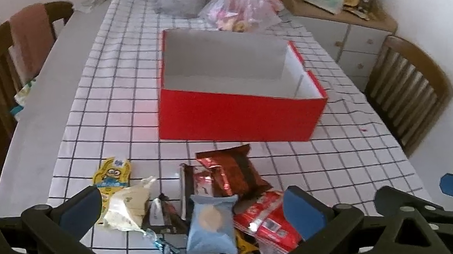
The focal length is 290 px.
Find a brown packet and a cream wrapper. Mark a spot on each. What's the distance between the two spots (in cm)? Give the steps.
Brown packet: at (231, 173), depth ≈ 38.9 cm
Cream wrapper: at (128, 204), depth ≈ 33.7 cm
Offset across the image ≈ 13.4 cm
Depth offset = 38.9 − 33.7 = 5.2 cm
Total distance = √(offset across the image² + depth offset²) = √(13.4² + 5.2²) = 14.4 cm
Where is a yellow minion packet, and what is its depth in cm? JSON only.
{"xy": [112, 177], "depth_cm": 41.4}
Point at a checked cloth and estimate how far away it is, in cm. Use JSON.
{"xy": [118, 77], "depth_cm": 61.8}
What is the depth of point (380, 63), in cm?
117.9
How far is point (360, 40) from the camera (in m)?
1.117
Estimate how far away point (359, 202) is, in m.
0.424
